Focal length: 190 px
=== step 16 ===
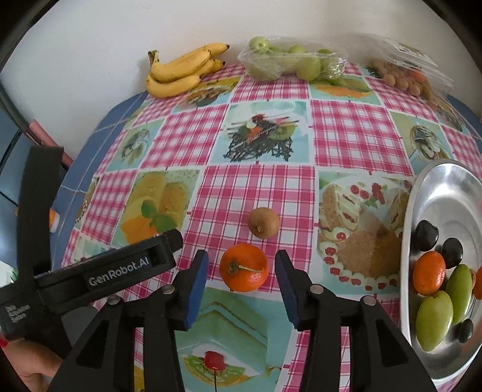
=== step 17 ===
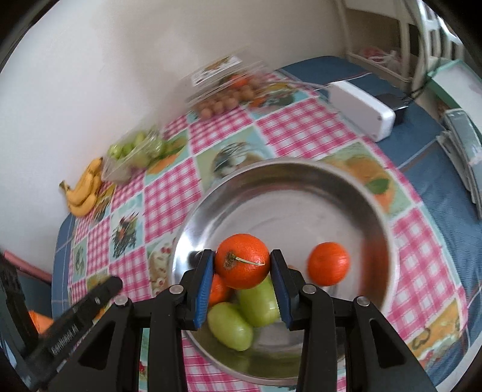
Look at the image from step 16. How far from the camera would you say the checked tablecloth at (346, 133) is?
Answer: Around 0.182 metres.
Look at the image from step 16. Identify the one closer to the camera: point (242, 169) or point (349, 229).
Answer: Point (349, 229) is closer.
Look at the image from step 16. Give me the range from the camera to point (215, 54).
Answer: Depth: 0.306 metres.
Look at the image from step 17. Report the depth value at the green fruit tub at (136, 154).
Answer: Approximately 0.327 metres.
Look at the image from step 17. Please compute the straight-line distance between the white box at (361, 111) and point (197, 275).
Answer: Somewhere around 0.277 metres.
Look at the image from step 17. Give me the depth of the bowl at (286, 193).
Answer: About 0.213 metres from the camera.
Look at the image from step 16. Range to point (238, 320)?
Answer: Depth: 0.132 metres.
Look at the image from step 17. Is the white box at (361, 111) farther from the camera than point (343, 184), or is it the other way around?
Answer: It would be the white box at (361, 111).
